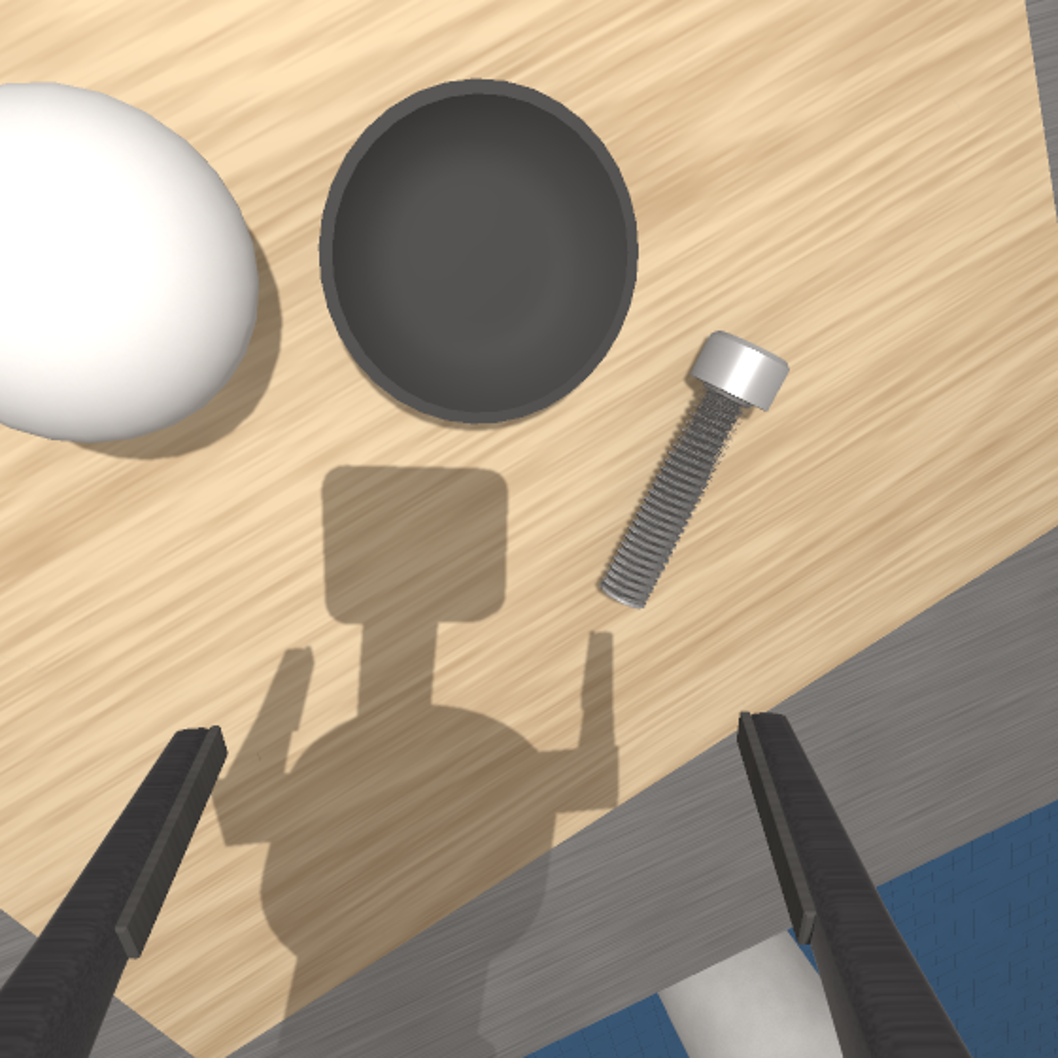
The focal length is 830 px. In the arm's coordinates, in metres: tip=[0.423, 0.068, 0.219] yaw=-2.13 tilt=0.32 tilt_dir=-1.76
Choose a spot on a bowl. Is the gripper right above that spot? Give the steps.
Bowl: at (478, 250)
Going straight down, the gripper lands at: (368, 458)
Offset right in the image ≈ 0.034 m
Offset up in the image ≈ 0.053 m
Image right, in the arm's axes = (cos(yaw), sin(yaw)) = (cos(-2.13), sin(-2.13)) = (-0.531, -0.848)
Image up, in the arm's axes = (-sin(yaw), cos(yaw)) = (0.848, -0.531)
Move = offset right × image right + offset up × image up = 0.034 × (-0.531, -0.848) + 0.053 × (0.848, -0.531) = (0.027, -0.057) m
New position = tip + move = (0.423, 0.068) + (0.027, -0.057) = (0.450, 0.011) m
Length of the move = √(0.027² + (-0.057)²) = 0.063 m
Lined up (within 0.02 m)? 0.063 ≥ 0.02, so no
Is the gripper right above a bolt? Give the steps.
Bolt: at (682, 480)
Going straight down, the gripper lands at: (368, 458)
Offset right in the image ≈ 0.088 m
Offset up in the image ≈ -0.013 m
Image right, in the arm's axes = (cos(yaw), sin(yaw)) = (cos(-2.13), sin(-2.13)) = (-0.531, -0.848)
Image up, in the arm's axes = (-sin(yaw), cos(yaw)) = (0.848, -0.531)
Move = offset right × image right + offset up × image up = 0.088 × (-0.531, -0.848) + (-0.013) × (0.848, -0.531) = (-0.058, -0.068) m
New position = tip + move = (0.423, 0.068) + (-0.058, -0.068) = (0.365, 0.000) m
Length of the move = √((-0.058)² + (-0.068)²) = 0.089 m
Lined up (within 0.02 m)? 0.089 ≥ 0.02, so no
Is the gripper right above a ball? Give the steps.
Ball: at (112, 269)
Going straight down, the gripper lands at: (368, 458)
Offset right in the image ≈ -0.043 m
Offset up in the image ≈ 0.058 m
Image right, in the arm's axes = (cos(yaw), sin(yaw)) = (cos(-2.13), sin(-2.13)) = (-0.531, -0.848)
Image up, in the arm's axes = (-sin(yaw), cos(yaw)) = (0.848, -0.531)
Move = offset right × image right + offset up × image up = -0.043 × (-0.531, -0.848) + 0.058 × (0.848, -0.531) = (0.072, 0.006) m
New position = tip + move = (0.423, 0.068) + (0.072, 0.006) = (0.495, 0.074) m
Length of the move = √(0.072² + 0.006²) = 0.072 m
Lined up (within 0.02 m)? 0.072 ≥ 0.02, so no
